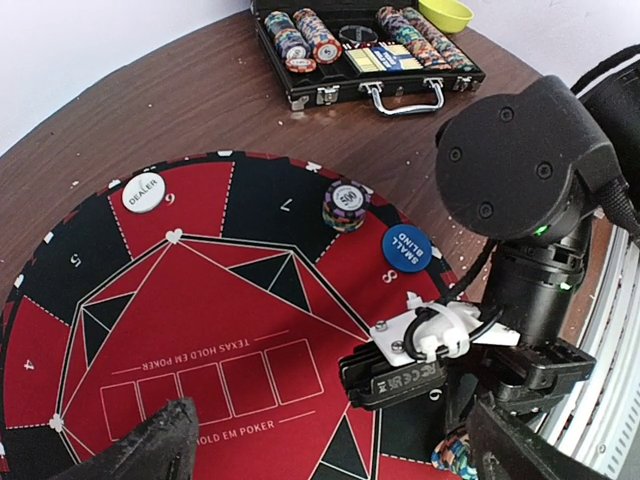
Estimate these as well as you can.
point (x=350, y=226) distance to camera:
11.8 in
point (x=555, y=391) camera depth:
5.5 in
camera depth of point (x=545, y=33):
18.9 in
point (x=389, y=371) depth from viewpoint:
6.1 in
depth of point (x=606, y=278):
12.8 in
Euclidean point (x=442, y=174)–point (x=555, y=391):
5.1 in
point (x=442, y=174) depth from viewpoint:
5.0 in
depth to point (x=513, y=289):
6.5 in
